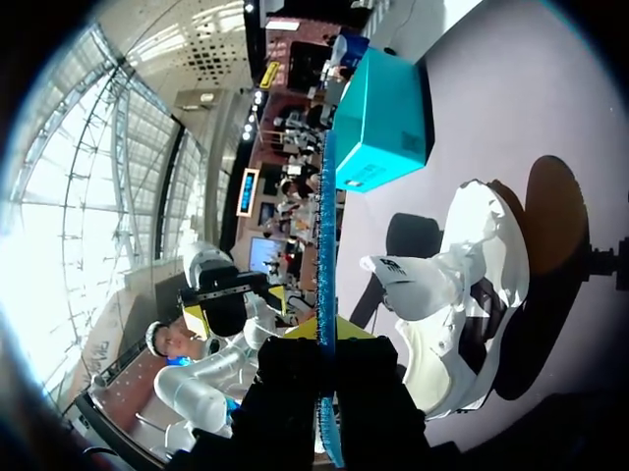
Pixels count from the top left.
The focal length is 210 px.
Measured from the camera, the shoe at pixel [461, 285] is 0.154 m away.
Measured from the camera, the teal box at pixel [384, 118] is 0.334 m away.
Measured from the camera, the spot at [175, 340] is 0.759 m away.
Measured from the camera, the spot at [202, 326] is 0.238 m away.
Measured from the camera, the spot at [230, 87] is 4.466 m away.
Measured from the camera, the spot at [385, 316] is 0.446 m away.
